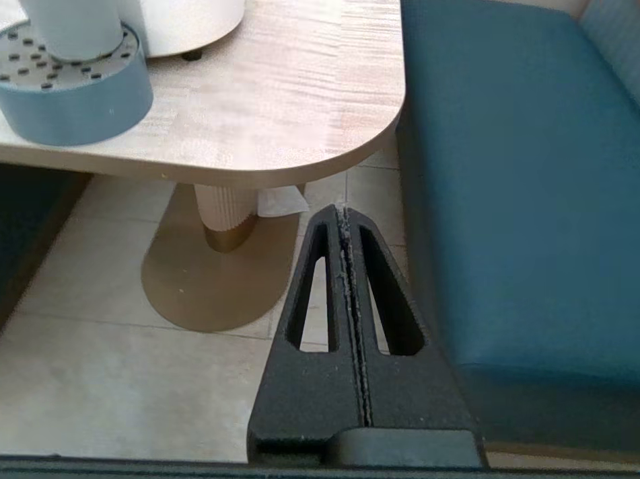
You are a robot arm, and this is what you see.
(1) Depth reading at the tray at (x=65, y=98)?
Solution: 29.9 cm
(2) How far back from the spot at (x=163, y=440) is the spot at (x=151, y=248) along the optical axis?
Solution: 30.1 cm
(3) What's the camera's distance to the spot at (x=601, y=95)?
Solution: 97.3 cm
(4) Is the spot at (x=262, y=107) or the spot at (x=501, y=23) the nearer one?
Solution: The spot at (x=262, y=107)
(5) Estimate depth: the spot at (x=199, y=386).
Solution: 93.9 cm
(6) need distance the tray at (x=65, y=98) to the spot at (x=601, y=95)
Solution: 106.6 cm
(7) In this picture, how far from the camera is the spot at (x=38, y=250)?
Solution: 106.3 cm
